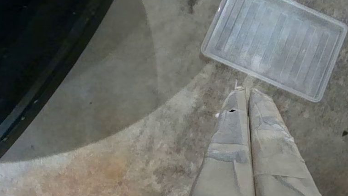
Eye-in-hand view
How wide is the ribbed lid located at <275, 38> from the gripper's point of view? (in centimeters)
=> about 18.7cm
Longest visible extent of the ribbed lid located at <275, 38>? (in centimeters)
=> about 27.9cm
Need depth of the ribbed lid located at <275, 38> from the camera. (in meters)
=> about 0.634m
